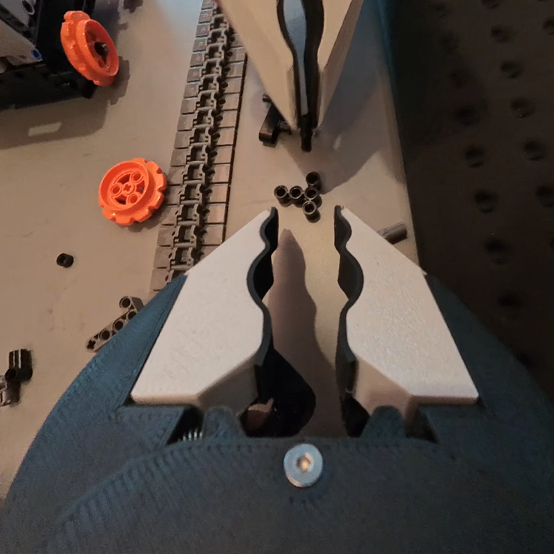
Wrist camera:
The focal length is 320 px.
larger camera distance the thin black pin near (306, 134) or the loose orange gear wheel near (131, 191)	The loose orange gear wheel.
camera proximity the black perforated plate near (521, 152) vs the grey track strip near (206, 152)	The black perforated plate.
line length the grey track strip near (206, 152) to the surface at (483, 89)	14 cm.
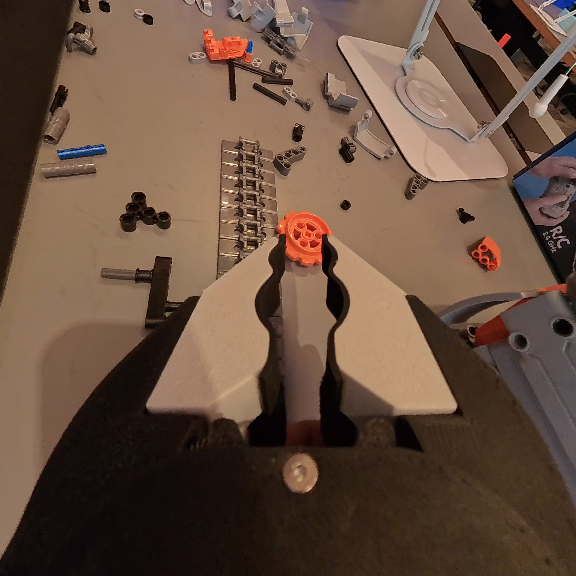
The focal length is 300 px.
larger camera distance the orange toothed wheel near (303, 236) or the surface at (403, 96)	The surface at (403, 96).
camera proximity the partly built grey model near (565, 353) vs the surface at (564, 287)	The partly built grey model near (565, 353).
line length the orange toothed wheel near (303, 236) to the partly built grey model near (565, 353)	14 cm.
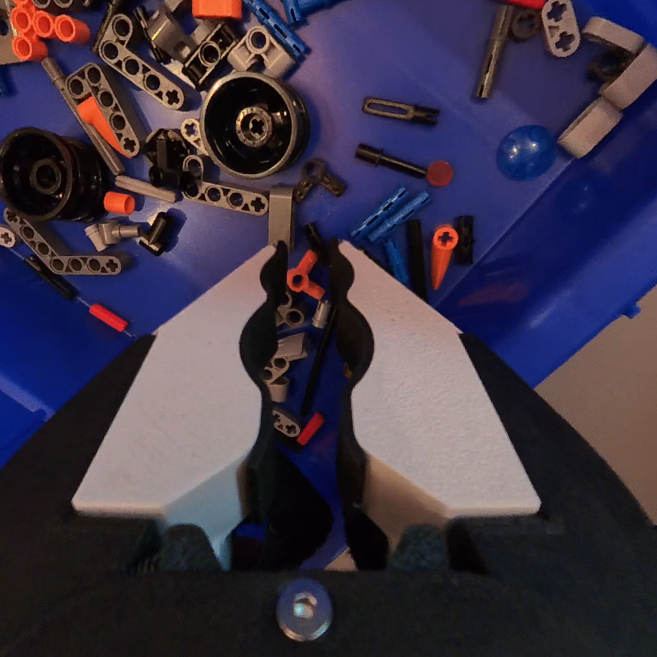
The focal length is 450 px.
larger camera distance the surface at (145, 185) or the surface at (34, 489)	The surface at (145, 185).
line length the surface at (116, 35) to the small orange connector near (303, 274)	10 cm.
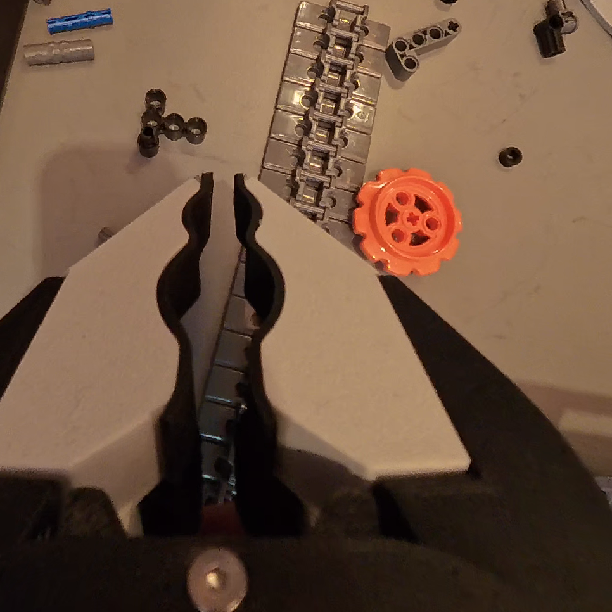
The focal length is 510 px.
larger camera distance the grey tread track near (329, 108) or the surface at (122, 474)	The grey tread track near (329, 108).
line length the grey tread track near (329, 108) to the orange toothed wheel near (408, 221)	5 cm.
